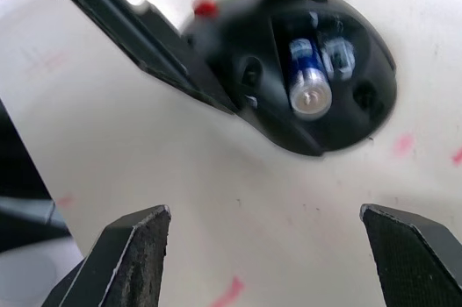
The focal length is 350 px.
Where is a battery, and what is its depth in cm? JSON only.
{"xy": [308, 91], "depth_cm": 12.2}
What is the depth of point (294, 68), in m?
0.13
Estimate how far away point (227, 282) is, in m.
0.13
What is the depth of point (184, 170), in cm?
15.6
